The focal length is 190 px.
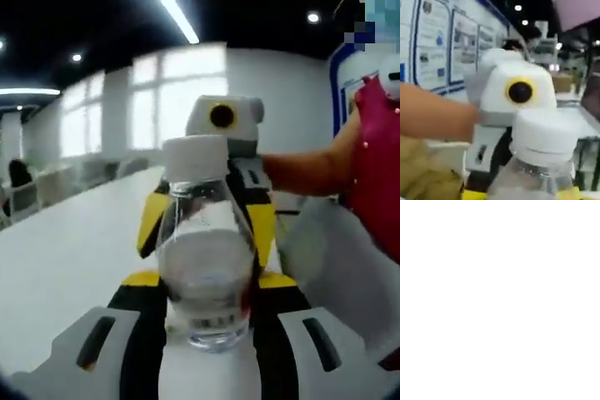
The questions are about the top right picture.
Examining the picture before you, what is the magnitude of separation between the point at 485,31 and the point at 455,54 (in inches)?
51.32

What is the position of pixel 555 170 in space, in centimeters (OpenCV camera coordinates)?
(2.5, 3.2, 8.1)

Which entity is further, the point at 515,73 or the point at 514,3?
the point at 514,3

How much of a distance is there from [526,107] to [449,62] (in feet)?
8.27

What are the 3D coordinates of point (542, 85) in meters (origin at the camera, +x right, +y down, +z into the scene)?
(0.039, -0.014, 0.173)

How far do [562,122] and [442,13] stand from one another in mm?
2468

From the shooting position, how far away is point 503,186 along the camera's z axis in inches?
3.63

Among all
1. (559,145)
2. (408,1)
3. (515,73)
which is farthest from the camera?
(408,1)

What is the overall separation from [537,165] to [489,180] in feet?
0.25

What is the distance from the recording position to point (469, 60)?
10.355 feet

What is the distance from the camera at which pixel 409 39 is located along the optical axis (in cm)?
167.2

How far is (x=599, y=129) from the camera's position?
1.663 ft

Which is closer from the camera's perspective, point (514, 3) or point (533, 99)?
point (533, 99)

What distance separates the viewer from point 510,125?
19.5 centimetres

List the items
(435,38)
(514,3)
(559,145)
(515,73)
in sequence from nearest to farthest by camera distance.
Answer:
1. (559,145)
2. (515,73)
3. (435,38)
4. (514,3)

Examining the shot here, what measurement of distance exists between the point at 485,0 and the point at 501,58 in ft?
12.40

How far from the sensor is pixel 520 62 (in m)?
0.20

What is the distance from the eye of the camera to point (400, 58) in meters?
1.59

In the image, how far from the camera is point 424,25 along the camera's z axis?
1865mm

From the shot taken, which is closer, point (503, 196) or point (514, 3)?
point (503, 196)

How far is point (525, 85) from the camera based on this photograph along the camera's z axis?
0.17m

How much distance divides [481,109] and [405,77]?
5.811ft

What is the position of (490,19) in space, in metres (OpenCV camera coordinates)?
(-0.249, -1.714, 3.834)
